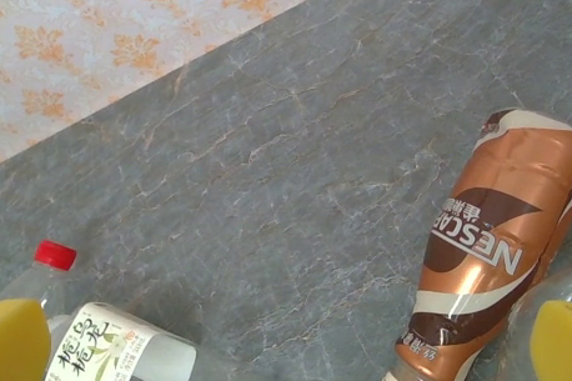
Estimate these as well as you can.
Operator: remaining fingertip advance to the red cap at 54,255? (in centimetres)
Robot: Approx. 25.4 centimetres
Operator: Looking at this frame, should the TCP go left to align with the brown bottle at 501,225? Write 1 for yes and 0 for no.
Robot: 0
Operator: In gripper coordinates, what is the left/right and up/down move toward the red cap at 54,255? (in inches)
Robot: Left 7.7 inches; down 7.6 inches
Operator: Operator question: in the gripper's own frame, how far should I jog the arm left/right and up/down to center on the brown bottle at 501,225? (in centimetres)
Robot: Right 9.6 centimetres; down 5.9 centimetres
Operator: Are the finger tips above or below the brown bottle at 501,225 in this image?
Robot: Below
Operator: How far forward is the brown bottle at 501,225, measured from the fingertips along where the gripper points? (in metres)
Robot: Approx. 0.113 metres
